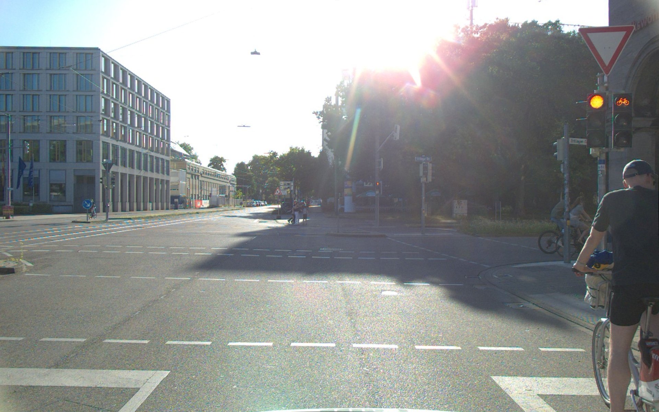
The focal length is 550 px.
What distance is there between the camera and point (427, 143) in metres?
42.8

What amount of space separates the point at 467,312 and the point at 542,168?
3636 cm

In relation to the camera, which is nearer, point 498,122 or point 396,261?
point 396,261

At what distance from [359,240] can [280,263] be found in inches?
323

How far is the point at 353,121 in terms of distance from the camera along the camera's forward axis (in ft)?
165

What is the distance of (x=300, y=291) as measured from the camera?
10.00 metres

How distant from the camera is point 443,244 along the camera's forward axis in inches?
811

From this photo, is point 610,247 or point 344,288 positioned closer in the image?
point 610,247

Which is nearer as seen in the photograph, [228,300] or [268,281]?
[228,300]

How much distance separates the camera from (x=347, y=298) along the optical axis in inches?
372

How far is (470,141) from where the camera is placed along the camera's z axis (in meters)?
42.4

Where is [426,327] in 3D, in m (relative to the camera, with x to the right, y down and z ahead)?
(1.19, 1.54, 7.20)

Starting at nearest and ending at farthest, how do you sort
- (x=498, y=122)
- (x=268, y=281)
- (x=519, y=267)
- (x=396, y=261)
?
(x=268, y=281) < (x=519, y=267) < (x=396, y=261) < (x=498, y=122)

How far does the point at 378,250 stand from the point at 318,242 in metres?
3.29

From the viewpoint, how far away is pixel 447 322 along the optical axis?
7530 millimetres

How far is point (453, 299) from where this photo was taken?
31.1ft

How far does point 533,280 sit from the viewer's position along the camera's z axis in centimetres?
1142

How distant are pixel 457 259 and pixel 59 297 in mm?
10852

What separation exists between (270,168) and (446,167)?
38679 millimetres

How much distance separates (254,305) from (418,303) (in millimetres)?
2703

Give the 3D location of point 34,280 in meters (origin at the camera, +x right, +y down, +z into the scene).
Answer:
(-5.74, 1.42, 10.59)

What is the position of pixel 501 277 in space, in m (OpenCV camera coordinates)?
(3.65, 1.57, 12.15)

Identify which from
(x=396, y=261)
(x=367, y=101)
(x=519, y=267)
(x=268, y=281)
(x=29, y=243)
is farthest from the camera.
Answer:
(x=367, y=101)
